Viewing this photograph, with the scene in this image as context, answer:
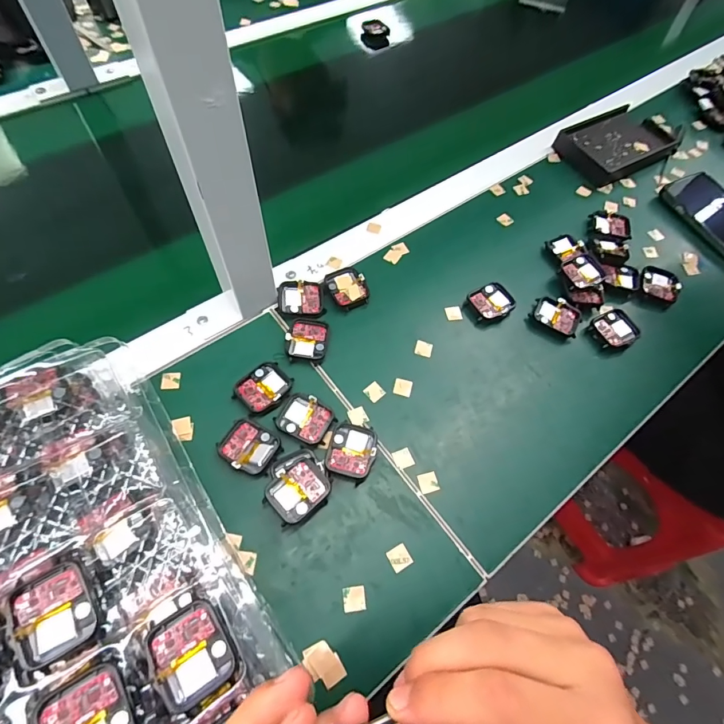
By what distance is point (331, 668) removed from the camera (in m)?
0.282

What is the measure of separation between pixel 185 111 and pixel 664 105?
67.4 centimetres

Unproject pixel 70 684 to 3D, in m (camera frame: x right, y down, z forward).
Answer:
(-0.145, 0.160, 0.209)

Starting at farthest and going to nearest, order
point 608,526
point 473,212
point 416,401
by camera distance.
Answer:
1. point 608,526
2. point 473,212
3. point 416,401

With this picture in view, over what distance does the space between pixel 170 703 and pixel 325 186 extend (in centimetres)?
52.0

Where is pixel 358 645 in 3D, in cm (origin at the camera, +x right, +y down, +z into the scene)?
(-0.2, 19.6, 29.2)

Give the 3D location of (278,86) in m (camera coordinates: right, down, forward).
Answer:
(-0.211, -0.693, 1.058)

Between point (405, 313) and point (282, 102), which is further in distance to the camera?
point (282, 102)

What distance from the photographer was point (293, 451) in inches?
13.49

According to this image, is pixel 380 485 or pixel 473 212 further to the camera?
pixel 473 212

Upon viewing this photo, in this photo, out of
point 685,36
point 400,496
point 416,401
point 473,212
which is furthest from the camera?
point 685,36

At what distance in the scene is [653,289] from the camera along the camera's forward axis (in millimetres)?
446

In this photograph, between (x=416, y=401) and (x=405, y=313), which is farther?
(x=405, y=313)

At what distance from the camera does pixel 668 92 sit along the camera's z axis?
0.609m

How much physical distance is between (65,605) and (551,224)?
1.789ft

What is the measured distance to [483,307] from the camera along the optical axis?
16.65 inches

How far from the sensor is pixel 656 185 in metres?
0.533

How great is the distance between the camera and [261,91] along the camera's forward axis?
1.050 meters

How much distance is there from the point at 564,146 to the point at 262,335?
1.507 ft

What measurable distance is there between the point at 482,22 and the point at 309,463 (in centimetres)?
174.0

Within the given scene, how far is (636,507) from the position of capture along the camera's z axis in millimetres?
1100

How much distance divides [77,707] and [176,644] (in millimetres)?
47

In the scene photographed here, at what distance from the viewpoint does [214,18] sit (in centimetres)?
21.0
